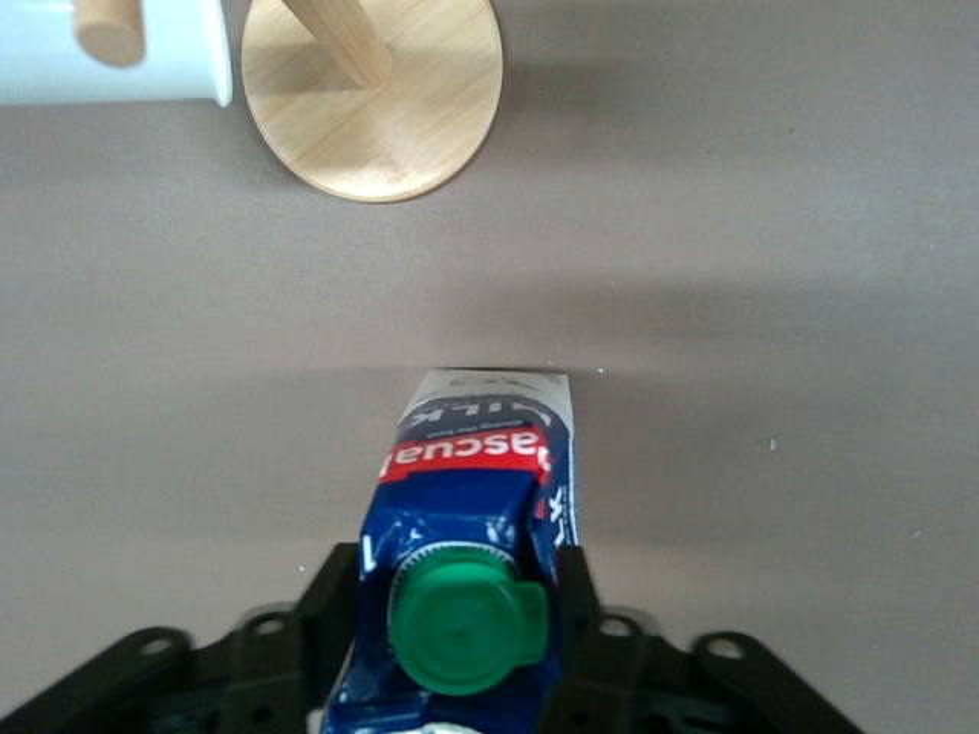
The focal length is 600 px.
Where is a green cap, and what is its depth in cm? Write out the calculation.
Location: (467, 623)
Edge pixels: (390, 620), (546, 620)
Apparent span = 546 - 390 = 156 px
Actual span ~ 3.6 cm
Distance = focal length * actual span / apparent span = 600 * 3.6 / 156 = 13.8 cm
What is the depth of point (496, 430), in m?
0.17
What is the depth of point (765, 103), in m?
0.29
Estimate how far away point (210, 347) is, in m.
0.32
